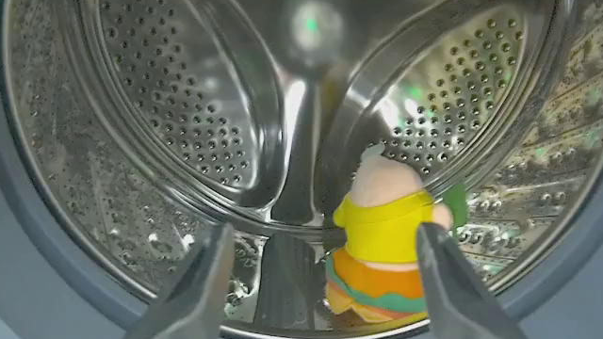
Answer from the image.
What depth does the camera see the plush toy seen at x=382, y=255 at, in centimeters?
Roughly 40.9 centimeters.

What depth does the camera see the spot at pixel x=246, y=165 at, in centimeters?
Roughly 59.0 centimeters.

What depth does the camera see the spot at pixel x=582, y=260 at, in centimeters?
Roughly 22.9 centimeters.

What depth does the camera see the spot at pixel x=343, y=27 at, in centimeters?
Roughly 51.7 centimeters.

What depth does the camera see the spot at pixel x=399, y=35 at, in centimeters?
Roughly 52.2 centimeters.

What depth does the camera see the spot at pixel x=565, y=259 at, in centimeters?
Roughly 23.9 centimeters.

